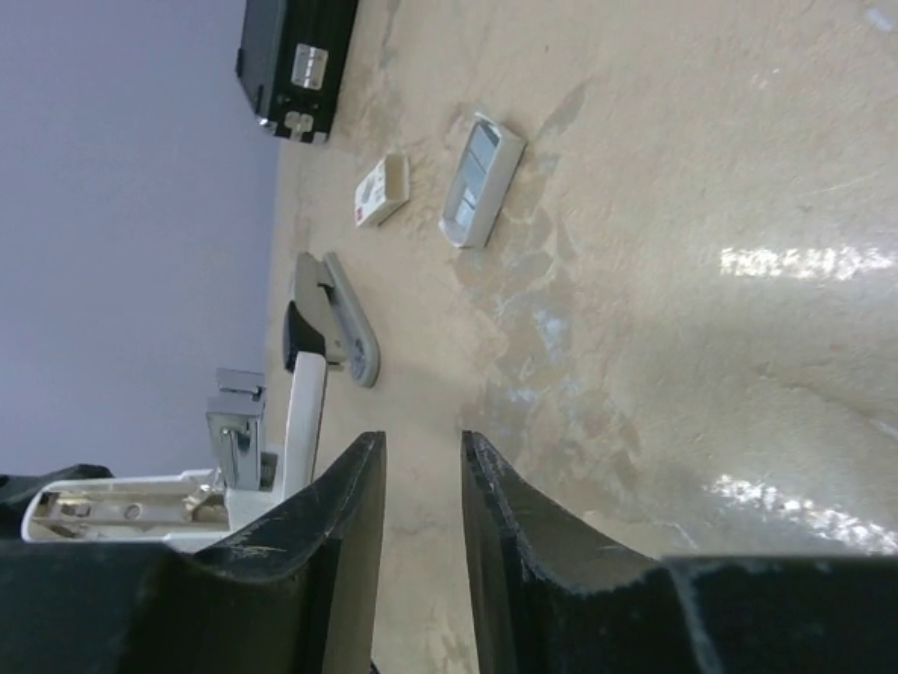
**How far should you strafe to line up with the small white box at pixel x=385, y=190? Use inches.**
Left: 0.9 in.

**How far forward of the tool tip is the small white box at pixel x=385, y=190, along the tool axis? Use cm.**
24.2 cm.

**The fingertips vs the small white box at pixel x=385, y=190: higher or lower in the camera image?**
Lower.

